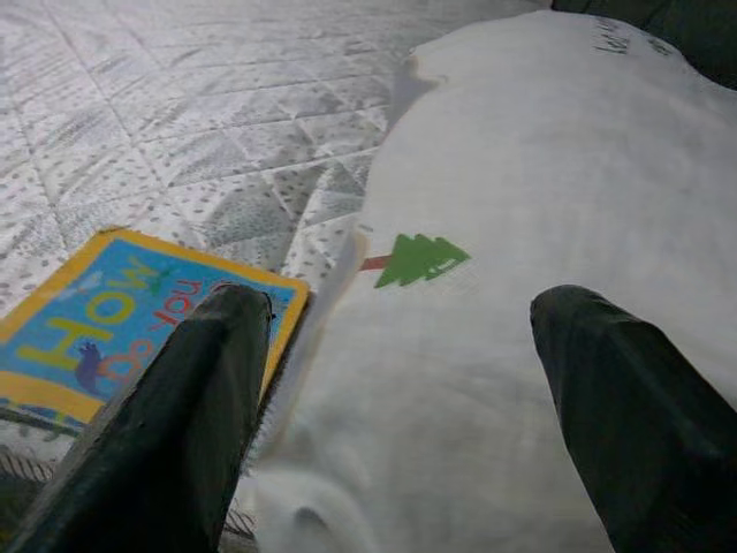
Is pixel [105, 353] further back in the scene than pixel [244, 194]?
A) Yes B) No
B)

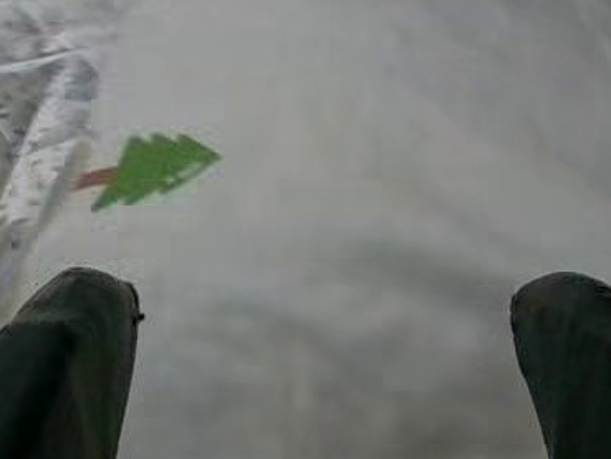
Is pixel [129, 135] further back in the scene than pixel [489, 212]?
A) No B) Yes
B)

